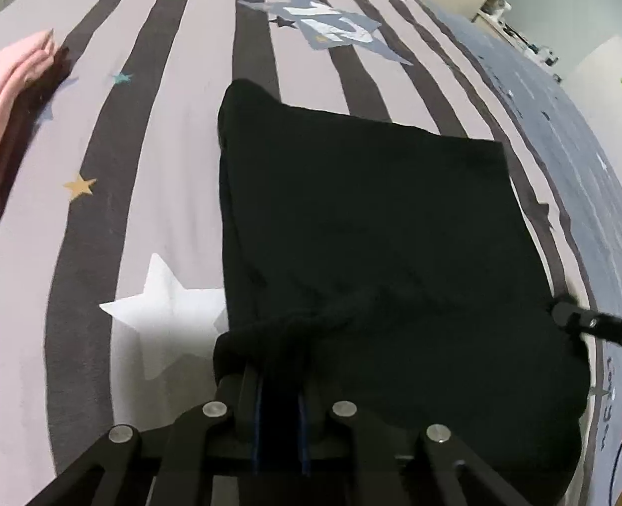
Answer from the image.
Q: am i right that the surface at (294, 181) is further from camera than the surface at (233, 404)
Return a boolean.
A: True
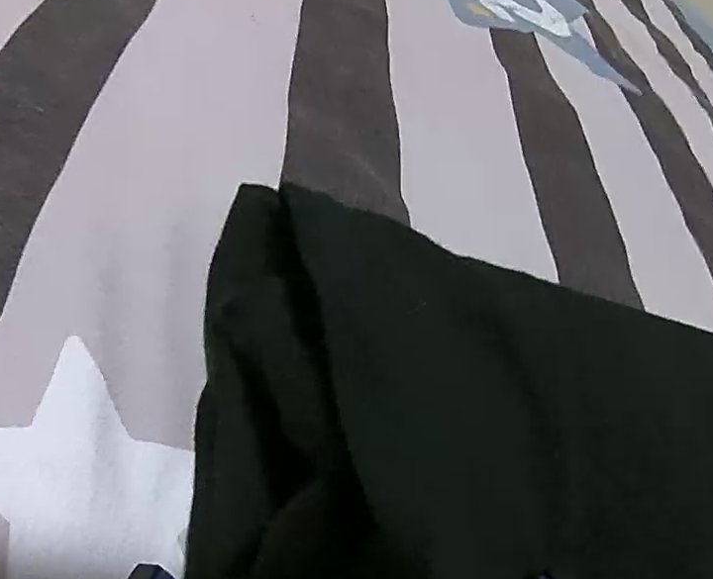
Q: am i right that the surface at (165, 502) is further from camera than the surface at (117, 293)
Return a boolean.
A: False
